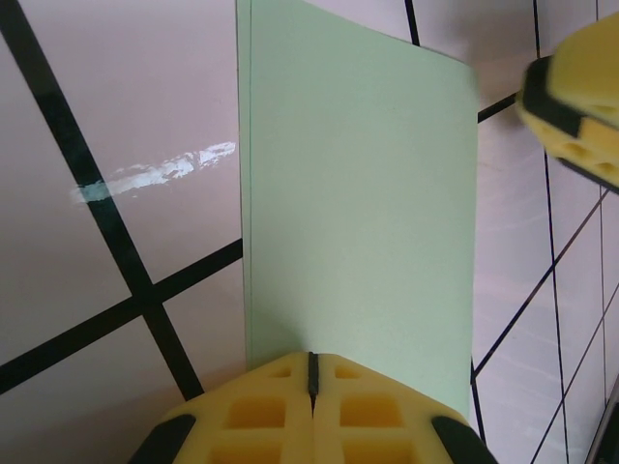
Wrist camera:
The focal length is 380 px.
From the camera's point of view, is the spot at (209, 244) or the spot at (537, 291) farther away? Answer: spot at (537, 291)
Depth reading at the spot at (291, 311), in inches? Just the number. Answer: 3.6
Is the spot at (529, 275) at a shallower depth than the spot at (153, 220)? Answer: no
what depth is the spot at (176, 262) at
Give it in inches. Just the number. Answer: 2.9
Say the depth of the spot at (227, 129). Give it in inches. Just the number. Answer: 3.1
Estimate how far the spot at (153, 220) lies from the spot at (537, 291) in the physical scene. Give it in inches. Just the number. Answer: 8.0
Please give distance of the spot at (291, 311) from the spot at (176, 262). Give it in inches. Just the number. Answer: 1.2
